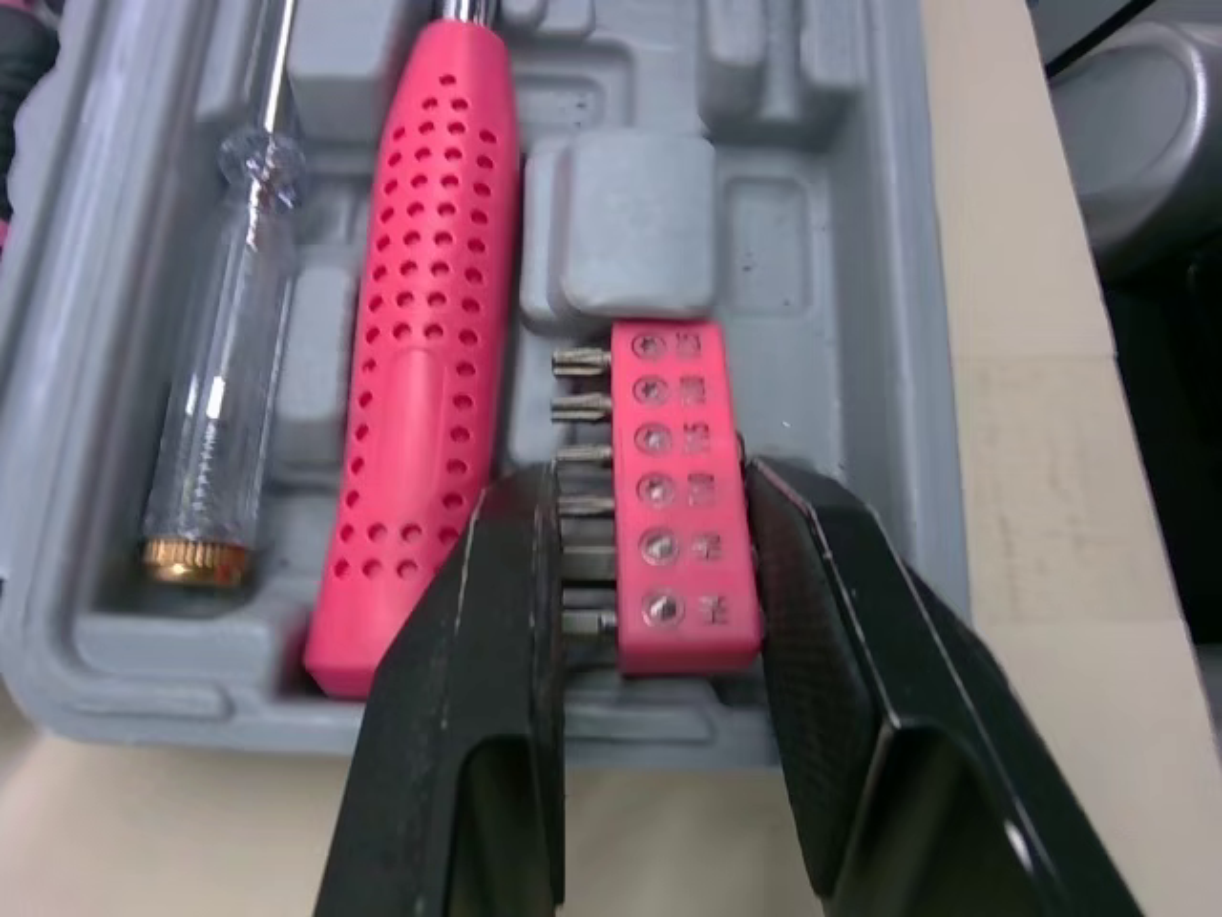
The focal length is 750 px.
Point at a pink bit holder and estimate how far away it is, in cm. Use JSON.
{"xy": [686, 449], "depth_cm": 9.7}
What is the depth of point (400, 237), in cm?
10.7
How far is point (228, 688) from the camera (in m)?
0.090
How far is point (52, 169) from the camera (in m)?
0.103
